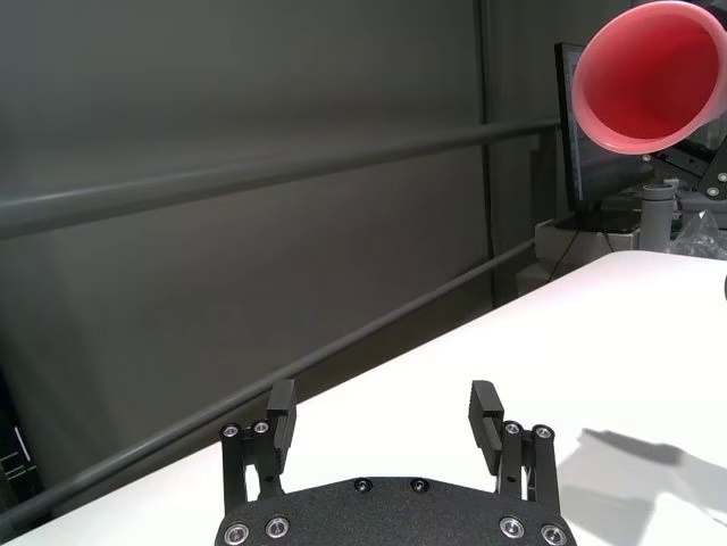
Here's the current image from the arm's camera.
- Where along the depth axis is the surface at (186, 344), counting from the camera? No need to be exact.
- 0.84 meters.
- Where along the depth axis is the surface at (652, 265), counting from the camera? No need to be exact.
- 0.72 meters.
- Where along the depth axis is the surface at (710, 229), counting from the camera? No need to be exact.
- 1.03 meters.
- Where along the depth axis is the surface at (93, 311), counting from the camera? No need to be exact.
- 0.73 meters.
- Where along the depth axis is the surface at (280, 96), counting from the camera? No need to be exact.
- 0.91 meters.
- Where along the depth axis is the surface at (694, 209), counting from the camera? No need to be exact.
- 1.34 meters.
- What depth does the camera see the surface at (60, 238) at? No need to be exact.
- 0.68 meters.
